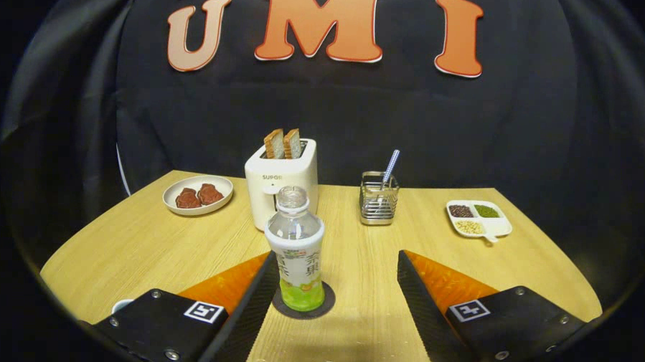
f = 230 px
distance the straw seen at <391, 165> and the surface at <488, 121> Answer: about 354 mm
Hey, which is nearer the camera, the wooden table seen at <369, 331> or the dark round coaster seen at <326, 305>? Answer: the wooden table
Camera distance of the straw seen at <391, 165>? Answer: about 514 mm
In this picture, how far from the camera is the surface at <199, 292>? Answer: about 93 mm
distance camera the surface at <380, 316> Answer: about 257 mm
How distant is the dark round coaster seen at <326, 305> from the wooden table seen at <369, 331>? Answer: about 73 mm
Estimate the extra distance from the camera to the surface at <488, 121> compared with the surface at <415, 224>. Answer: about 85 mm
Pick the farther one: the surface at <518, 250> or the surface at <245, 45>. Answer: the surface at <245, 45>
